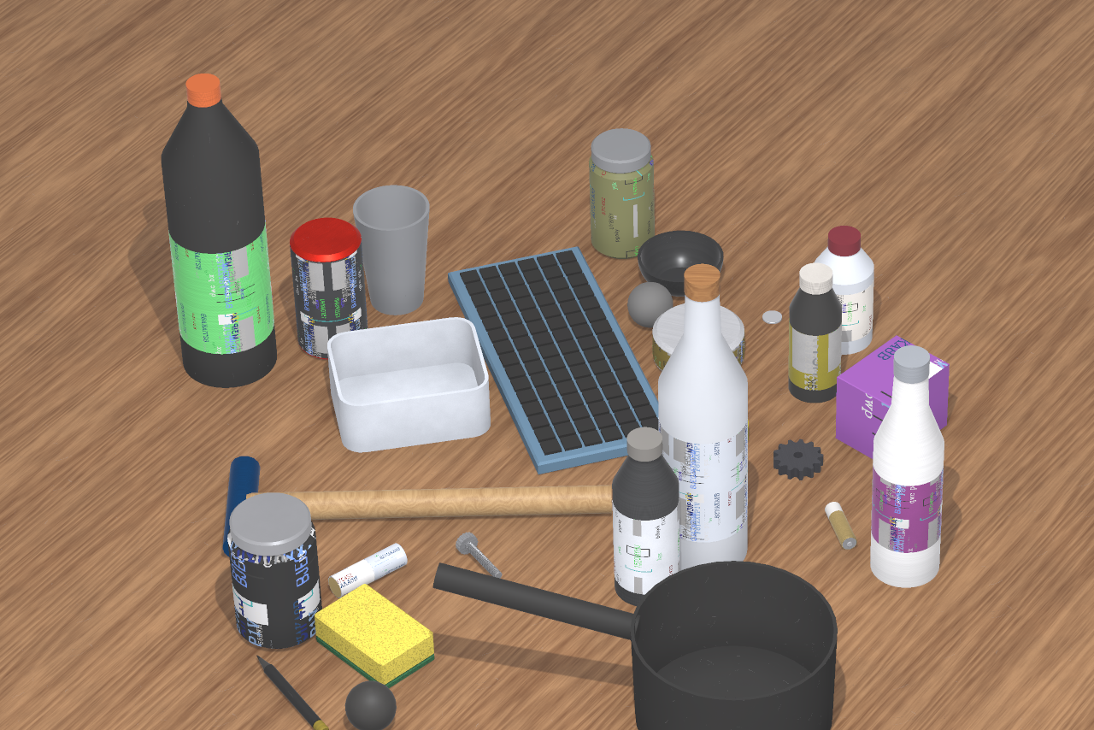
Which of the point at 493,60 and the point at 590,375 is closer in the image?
the point at 590,375

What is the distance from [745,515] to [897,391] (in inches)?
7.90

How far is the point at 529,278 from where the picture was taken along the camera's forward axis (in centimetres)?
385.2

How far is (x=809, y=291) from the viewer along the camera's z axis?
11.983 feet

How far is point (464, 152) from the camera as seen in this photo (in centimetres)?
404.4

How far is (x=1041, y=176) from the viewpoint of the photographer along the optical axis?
3984 millimetres

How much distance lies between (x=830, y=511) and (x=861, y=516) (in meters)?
0.031

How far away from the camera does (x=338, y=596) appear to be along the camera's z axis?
11.570 ft

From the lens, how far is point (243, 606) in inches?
136.12

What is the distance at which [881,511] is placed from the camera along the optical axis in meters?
3.479

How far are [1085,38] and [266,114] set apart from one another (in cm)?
84.0

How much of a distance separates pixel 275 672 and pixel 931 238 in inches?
33.42

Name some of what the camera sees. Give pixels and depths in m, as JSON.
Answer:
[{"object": "coin", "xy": [772, 317], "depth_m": 3.818}, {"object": "pen", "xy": [292, 696], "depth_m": 3.420}]

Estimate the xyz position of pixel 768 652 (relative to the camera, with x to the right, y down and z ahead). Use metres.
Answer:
(0.188, 0.244, 3.453)

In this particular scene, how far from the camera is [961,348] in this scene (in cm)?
377.6

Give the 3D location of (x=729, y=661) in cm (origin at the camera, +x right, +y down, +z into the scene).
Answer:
(15.4, 25.1, 344.6)

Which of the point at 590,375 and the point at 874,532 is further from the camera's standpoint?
the point at 590,375
